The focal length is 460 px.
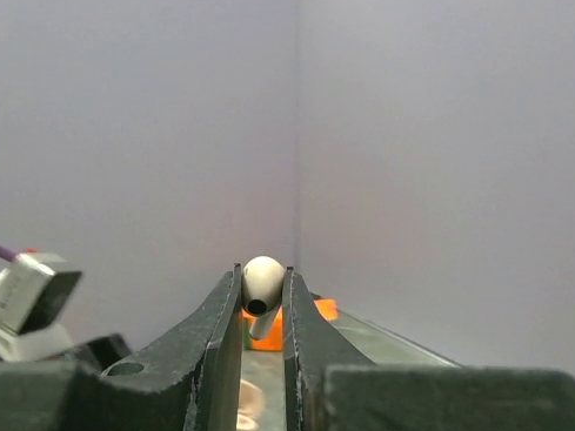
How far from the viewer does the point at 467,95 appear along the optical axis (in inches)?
27.40

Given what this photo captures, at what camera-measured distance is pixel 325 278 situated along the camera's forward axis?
100.5cm

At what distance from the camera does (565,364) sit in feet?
2.239

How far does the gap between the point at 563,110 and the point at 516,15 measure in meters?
0.143

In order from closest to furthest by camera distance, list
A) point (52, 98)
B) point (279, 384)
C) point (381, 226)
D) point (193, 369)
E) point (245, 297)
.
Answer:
point (193, 369)
point (245, 297)
point (52, 98)
point (279, 384)
point (381, 226)

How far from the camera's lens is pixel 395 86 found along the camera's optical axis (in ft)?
2.553

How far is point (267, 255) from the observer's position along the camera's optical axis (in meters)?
0.984

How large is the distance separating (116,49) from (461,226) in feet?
1.953

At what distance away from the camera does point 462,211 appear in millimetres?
744

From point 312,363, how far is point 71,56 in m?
0.677

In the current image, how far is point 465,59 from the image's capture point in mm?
688

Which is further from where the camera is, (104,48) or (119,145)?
(119,145)

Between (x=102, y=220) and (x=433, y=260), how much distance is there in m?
0.553

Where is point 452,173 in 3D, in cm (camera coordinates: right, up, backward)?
(26.2, 6.7, -74.2)

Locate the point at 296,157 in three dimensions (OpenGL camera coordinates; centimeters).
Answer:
(1.9, 12.0, -97.7)

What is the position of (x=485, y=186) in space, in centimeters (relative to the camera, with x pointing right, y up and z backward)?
(30.1, 4.4, -70.8)

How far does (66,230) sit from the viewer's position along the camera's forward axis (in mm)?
679

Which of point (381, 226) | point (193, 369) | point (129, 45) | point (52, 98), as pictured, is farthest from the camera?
point (381, 226)

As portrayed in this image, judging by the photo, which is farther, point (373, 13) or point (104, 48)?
point (373, 13)

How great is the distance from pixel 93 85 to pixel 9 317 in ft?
1.649

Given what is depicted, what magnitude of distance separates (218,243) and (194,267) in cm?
6.4

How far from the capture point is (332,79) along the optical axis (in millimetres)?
870
